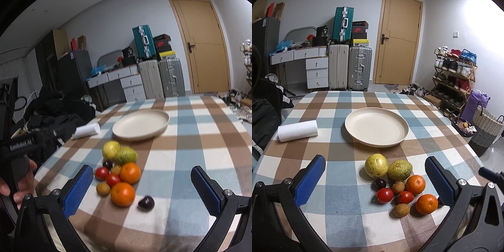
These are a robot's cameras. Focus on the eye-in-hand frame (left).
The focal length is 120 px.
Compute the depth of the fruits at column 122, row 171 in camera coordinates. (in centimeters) 22.3 centimeters from the camera.
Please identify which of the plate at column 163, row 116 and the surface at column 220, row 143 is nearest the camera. The surface at column 220, row 143.
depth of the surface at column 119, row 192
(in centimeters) That's 17.5 centimeters.
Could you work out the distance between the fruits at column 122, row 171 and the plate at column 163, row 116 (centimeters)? About 28.4 centimeters.
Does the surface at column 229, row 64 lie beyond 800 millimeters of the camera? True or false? true
